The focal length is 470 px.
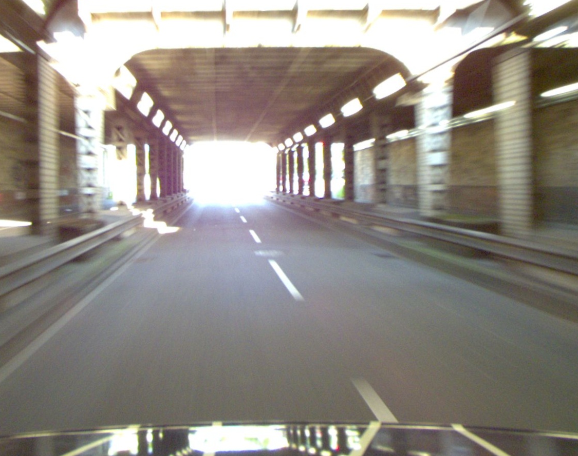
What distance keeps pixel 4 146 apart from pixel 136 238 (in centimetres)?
1008

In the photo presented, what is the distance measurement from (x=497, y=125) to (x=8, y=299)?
19167 mm

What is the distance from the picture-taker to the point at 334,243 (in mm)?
12306

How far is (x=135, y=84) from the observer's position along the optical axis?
40.9ft

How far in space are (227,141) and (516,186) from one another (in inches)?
1223

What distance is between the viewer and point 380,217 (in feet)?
43.1

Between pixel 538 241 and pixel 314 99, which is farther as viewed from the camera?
pixel 314 99

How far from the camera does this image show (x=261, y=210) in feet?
78.0

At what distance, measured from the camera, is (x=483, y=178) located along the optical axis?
2094 cm

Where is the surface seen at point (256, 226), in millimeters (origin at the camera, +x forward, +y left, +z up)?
(16033, 1292, 57)

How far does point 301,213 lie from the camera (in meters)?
21.5

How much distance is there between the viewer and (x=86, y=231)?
8.34 m

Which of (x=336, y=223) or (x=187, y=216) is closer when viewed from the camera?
(x=336, y=223)

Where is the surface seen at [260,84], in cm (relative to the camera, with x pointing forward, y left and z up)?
(1476, 103, 461)

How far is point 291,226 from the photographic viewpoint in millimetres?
16120

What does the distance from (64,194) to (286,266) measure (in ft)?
67.8

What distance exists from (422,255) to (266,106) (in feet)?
39.1

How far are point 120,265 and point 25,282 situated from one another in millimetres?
3579

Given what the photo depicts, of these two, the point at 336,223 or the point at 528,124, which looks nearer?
the point at 528,124

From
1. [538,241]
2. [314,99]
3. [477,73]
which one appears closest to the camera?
[538,241]

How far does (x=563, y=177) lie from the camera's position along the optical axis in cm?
1642

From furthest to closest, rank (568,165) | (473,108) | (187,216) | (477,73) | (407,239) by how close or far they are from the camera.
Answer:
(187,216) > (473,108) > (568,165) > (477,73) > (407,239)

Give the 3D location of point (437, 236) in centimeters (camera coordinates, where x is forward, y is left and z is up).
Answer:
(980, -278, -13)
